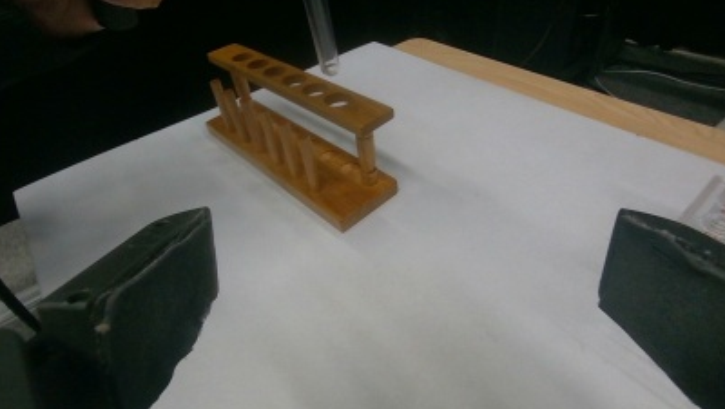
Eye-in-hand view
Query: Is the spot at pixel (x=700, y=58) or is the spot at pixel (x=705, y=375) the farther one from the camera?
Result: The spot at pixel (x=700, y=58).
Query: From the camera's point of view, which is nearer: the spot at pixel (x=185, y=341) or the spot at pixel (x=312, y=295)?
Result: The spot at pixel (x=185, y=341).
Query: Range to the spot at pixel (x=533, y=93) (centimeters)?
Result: 50 centimetres.
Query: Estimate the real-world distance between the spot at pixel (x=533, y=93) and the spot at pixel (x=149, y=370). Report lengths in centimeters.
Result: 54 centimetres.
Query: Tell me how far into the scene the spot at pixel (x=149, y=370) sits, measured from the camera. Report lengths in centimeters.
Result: 7 centimetres.
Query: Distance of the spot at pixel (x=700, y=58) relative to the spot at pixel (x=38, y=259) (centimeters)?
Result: 236 centimetres.
